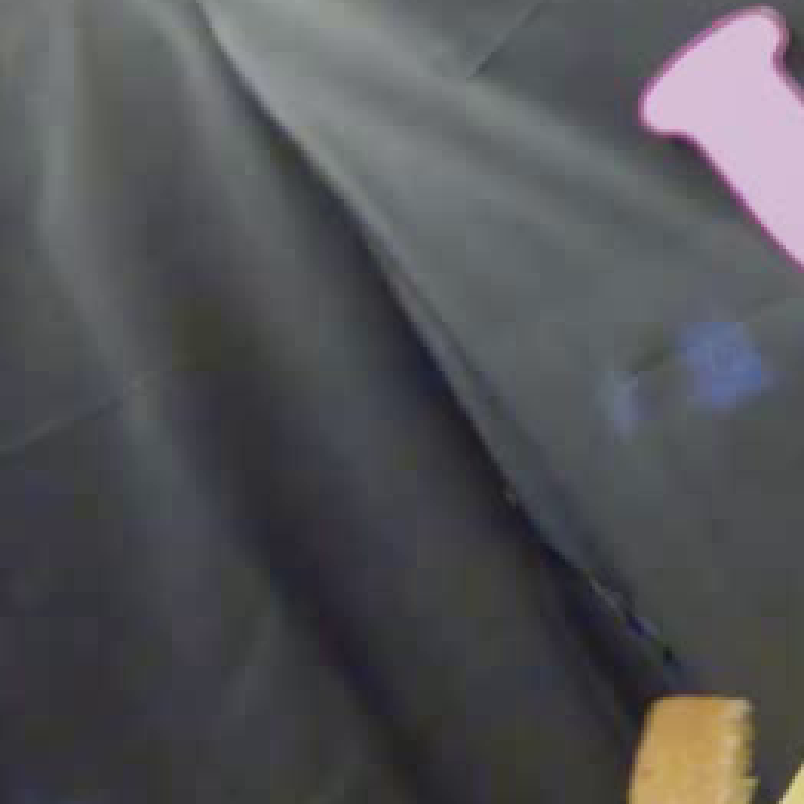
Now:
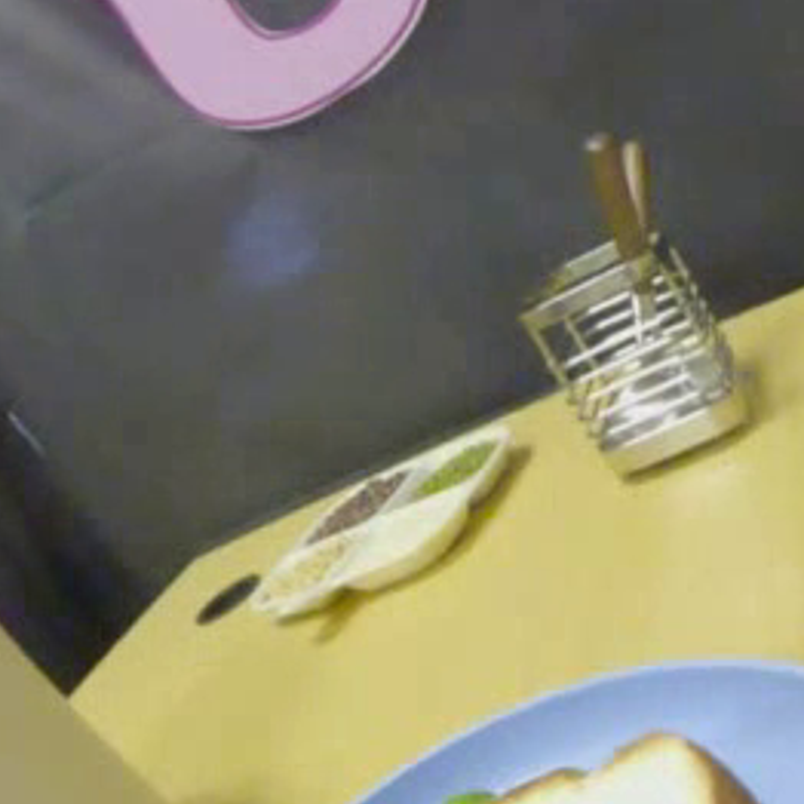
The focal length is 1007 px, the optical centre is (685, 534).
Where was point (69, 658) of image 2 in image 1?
out of view
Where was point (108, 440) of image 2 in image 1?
[743, 626]
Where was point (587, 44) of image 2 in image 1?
out of view
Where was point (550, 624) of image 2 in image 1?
out of view
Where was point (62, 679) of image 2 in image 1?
out of view
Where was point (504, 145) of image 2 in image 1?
out of view
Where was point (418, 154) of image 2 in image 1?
out of view
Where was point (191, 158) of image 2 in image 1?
out of view
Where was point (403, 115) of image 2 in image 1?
out of view
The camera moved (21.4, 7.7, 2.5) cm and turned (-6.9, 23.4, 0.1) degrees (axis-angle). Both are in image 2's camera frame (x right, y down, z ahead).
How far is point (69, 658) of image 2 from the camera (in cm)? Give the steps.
Same point in image 1: out of view, so can't triangulate
Depth by eye ≈ 86.0 cm
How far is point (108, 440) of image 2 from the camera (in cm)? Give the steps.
Same point in image 1: (743, 626)
Lens distortion: too large to triangulate
Depth by eye ≈ 86.4 cm
